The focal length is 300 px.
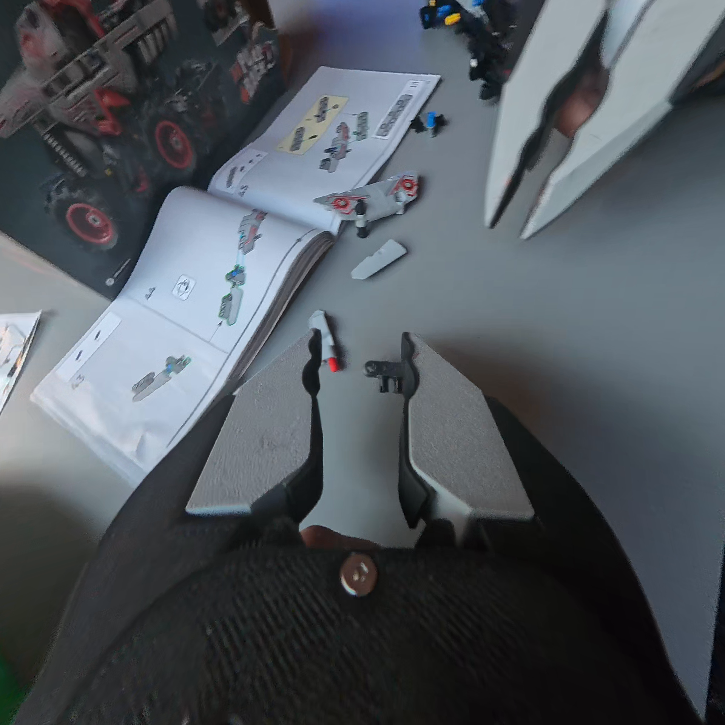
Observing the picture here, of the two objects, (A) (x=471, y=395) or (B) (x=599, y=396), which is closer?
(A) (x=471, y=395)

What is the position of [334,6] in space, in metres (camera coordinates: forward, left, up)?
(0.354, 0.033, 0.414)

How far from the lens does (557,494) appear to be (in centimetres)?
6.6

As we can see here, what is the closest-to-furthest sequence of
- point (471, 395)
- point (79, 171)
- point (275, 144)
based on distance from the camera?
point (471, 395) < point (79, 171) < point (275, 144)

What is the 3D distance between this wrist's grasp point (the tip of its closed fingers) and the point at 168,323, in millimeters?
138

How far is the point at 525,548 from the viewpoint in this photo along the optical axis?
0.057 meters

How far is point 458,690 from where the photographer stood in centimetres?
3.9

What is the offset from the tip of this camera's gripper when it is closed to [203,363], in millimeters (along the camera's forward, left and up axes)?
(33, 96, -16)

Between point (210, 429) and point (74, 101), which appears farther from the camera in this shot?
point (74, 101)

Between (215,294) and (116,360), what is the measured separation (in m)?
0.080

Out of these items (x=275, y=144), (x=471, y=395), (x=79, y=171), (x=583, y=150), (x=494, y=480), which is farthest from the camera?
(x=275, y=144)

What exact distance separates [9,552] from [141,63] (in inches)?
11.68

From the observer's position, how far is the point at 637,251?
180 millimetres

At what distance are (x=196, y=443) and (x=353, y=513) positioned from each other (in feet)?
0.319

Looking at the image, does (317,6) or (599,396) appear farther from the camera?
(317,6)

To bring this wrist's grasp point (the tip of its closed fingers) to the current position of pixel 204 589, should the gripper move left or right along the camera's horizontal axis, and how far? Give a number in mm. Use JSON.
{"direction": "left", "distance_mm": 25}

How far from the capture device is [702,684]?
0.111 metres

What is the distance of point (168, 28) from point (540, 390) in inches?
12.65

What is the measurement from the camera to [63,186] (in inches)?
6.95

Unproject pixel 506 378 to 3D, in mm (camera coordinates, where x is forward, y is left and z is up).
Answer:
(163, -77, -8)

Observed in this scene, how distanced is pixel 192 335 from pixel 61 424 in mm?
98

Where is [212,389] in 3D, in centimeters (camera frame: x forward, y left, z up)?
(17.7, 8.8, -1.5)

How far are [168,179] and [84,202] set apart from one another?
2.41 inches

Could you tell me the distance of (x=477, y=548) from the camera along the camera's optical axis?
0.201 ft

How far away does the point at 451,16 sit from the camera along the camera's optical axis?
0.260 m

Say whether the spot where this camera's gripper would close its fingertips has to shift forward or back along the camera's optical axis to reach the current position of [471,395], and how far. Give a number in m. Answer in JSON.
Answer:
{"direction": "back", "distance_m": 0.059}

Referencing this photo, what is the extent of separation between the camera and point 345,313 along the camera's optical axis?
19.3cm
